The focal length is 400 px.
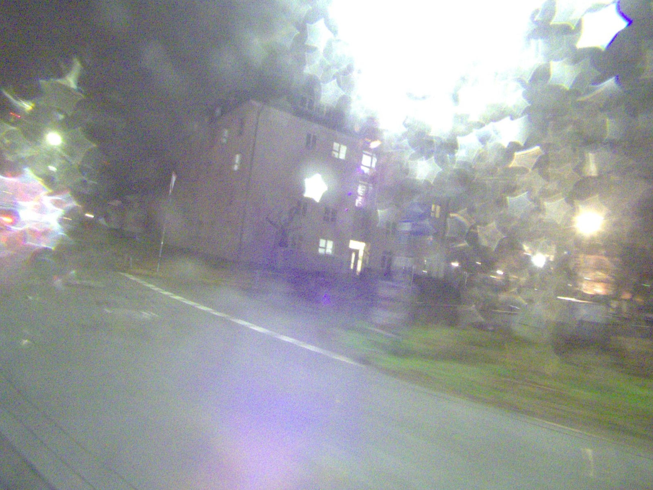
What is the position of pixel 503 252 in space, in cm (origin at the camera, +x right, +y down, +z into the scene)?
(3092, 130, 7020)

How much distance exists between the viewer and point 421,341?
27.7 feet

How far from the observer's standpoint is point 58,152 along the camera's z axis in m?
34.9

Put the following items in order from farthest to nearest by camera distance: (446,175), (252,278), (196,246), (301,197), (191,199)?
(191,199) → (196,246) → (301,197) → (252,278) → (446,175)

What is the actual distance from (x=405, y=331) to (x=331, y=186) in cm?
2852

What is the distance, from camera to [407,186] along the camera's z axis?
663cm

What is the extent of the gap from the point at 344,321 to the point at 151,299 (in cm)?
477

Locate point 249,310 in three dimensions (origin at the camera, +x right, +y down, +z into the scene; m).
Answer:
(-1.83, 1.51, 9.55)

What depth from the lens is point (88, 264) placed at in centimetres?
1497

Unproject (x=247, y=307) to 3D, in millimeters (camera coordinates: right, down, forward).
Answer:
(-1985, 1510, 10110)

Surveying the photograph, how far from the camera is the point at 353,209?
3598 centimetres

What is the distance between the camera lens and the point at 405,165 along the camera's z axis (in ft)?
21.4

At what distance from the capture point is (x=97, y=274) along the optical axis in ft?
41.0

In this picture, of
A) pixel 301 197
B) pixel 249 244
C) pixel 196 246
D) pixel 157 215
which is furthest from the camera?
pixel 157 215

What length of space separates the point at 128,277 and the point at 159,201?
57.1 metres

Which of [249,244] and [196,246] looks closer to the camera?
[249,244]

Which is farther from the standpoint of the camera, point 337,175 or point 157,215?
point 157,215

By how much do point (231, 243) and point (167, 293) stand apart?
20.7m

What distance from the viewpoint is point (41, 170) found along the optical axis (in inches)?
1281

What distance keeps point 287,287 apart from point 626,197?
39.8 ft

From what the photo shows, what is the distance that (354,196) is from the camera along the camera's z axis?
36.0 meters

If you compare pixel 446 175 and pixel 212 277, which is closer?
pixel 446 175

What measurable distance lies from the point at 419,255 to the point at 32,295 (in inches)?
1432
